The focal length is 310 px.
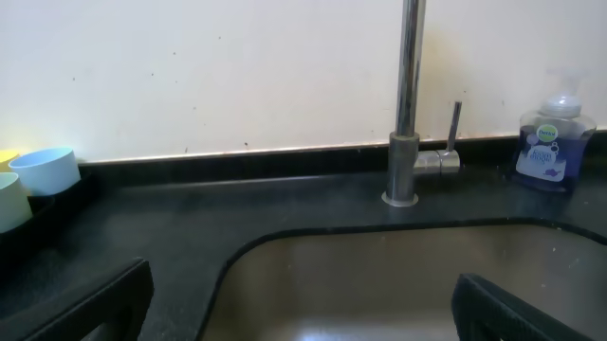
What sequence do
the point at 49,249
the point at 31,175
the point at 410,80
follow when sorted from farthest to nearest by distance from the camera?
the point at 31,175, the point at 49,249, the point at 410,80

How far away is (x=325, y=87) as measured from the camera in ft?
1.497

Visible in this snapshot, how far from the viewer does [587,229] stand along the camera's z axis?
344mm

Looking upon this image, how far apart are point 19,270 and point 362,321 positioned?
42.2cm

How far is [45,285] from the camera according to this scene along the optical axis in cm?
33.2

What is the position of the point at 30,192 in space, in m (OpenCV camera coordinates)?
(-0.387, 0.027, 0.440)

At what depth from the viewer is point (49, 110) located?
1.561ft

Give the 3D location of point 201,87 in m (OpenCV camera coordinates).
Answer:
(-0.149, -0.127, 0.459)

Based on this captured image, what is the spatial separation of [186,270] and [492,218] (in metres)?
0.363

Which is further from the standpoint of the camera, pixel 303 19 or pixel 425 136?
pixel 425 136

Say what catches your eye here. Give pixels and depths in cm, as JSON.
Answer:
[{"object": "soap bottle", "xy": [554, 142], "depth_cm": 39.5}, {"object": "tap", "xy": [409, 104], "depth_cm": 36.8}]

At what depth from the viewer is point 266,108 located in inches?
18.51

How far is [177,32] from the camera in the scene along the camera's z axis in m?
0.428

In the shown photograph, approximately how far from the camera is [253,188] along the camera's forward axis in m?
0.481

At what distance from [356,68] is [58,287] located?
0.448 m

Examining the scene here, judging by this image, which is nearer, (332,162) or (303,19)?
(303,19)

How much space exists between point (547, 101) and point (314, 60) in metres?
0.311

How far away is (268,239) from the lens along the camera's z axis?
0.378m
